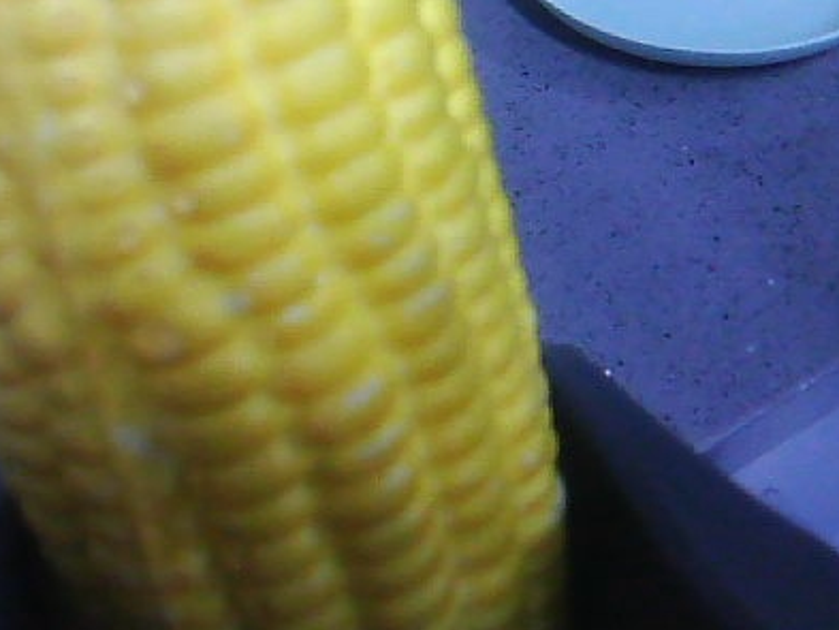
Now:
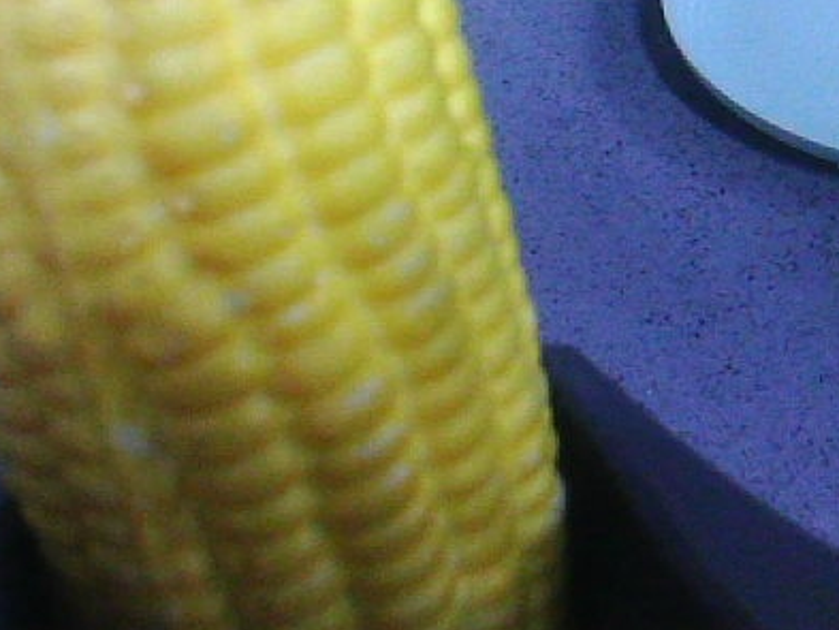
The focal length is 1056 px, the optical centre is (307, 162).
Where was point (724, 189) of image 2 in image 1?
[549, 84]
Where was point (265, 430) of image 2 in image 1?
moved
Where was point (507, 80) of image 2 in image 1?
hidden
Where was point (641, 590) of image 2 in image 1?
on the gripper
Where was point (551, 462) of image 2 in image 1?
on the gripper
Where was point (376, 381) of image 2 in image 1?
moved
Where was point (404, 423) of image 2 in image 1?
moved
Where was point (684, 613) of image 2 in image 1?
on the gripper
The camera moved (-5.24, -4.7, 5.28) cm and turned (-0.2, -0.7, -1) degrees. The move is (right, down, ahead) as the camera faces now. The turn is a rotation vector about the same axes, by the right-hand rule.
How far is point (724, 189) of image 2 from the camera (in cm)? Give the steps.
Match in image 1: (549, 84)
Lens distortion: small
Without the rotation = (549, 84) rotated by (0.2, 0.7, 1) degrees = (564, 84)
Disparity in x = 564 - 724 = -160 px
Pixels from centre = 564 - 307 = 257 px
Depth = (focal length * move right - pixels from centre * move ahead) / disparity = (1056 * (-5.24) - 257 * 5.28) / (-160) = (-5533.44 - 1356.96) / (-160) = -6890.4 / (-160) = 43.1 cm
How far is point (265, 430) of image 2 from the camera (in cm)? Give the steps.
Match in image 1: it moved, so can't triangulate
Depth ≈ 7.8 cm
